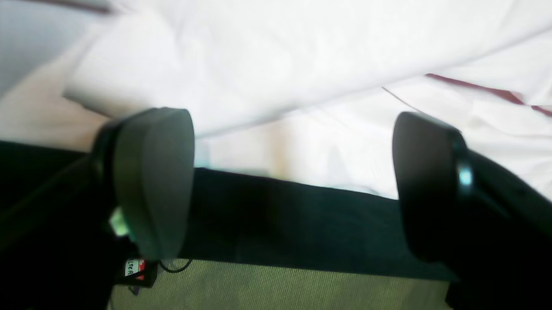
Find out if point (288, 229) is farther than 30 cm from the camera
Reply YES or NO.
NO

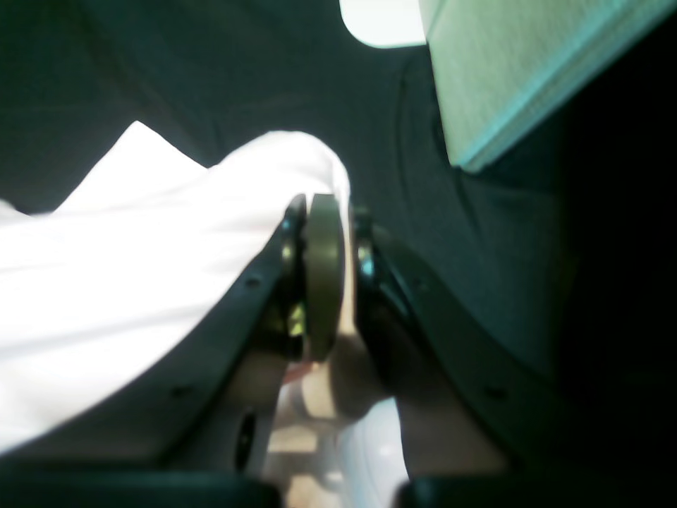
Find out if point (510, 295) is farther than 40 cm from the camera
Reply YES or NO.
NO

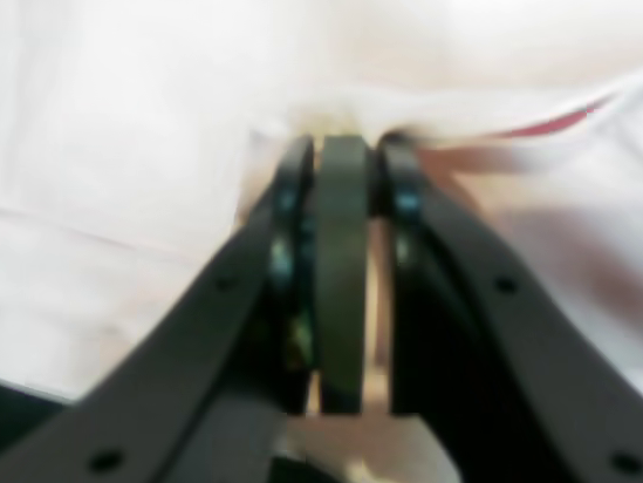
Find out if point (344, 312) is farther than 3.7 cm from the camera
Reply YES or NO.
YES

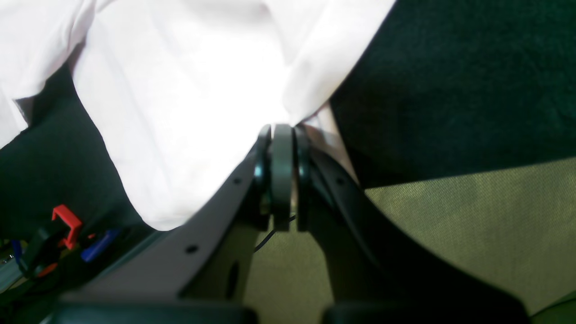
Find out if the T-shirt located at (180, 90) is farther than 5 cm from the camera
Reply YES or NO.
YES

